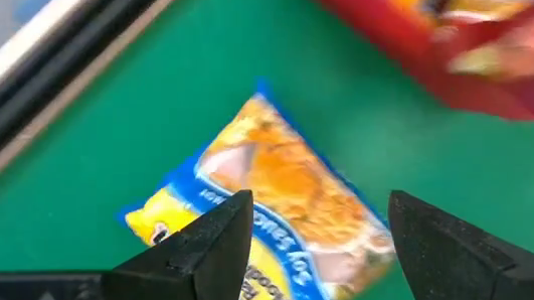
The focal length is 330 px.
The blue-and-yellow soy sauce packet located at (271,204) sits 7.6 cm from the gripper's fingertips.
